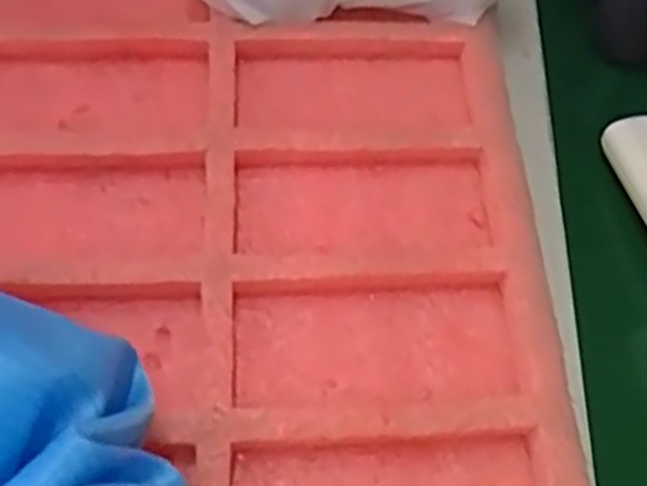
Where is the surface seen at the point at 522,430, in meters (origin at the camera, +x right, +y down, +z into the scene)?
(0.095, 0.089, 0.421)

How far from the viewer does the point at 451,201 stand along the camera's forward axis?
0.49m

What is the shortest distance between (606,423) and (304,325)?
0.19m

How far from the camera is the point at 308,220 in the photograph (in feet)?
1.62

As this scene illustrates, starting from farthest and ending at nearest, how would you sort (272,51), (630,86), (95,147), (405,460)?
1. (630,86)
2. (272,51)
3. (95,147)
4. (405,460)

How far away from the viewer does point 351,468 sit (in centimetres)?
41.3

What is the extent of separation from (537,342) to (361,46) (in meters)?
0.22

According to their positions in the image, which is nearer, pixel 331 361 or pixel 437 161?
pixel 331 361

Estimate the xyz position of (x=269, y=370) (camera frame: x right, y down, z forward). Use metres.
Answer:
(-0.026, 0.063, 0.440)

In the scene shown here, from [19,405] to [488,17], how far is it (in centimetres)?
39.4

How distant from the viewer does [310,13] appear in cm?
54.7

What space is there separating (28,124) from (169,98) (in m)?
0.08

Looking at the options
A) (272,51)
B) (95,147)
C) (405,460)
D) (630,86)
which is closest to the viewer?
(405,460)

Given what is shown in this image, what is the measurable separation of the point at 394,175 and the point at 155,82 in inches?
6.34

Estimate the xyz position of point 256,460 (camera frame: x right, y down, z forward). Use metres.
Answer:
(-0.030, 0.100, 0.411)

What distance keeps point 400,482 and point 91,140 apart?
248mm

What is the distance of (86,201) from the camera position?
492mm

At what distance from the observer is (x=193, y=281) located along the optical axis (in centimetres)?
44.7

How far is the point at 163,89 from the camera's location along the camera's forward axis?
0.54 m

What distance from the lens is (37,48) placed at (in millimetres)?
531

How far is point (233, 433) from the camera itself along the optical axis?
401 millimetres

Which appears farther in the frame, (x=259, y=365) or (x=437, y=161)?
(x=437, y=161)

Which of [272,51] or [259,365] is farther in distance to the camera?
[272,51]
